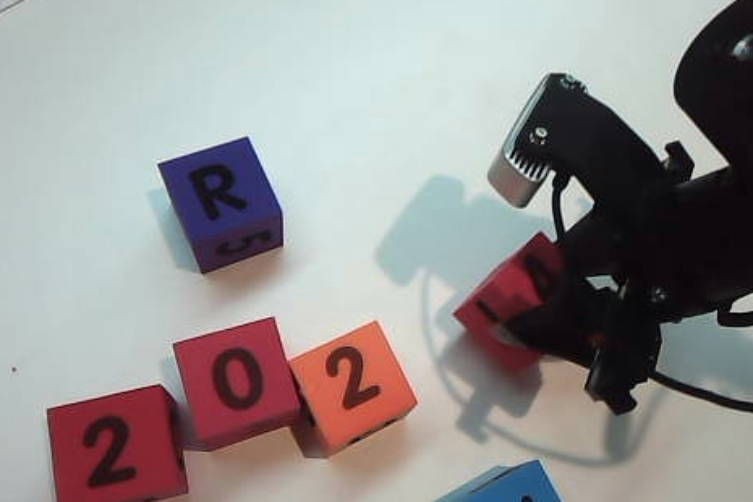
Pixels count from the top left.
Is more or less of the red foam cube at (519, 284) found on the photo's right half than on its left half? more
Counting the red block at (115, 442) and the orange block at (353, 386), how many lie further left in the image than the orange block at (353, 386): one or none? one
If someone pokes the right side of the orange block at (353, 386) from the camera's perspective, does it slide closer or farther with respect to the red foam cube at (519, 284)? farther
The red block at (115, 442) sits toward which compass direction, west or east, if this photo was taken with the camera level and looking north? west
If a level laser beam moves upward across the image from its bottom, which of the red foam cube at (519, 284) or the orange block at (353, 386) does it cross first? the orange block
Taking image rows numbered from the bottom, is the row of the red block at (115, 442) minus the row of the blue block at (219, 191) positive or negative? negative
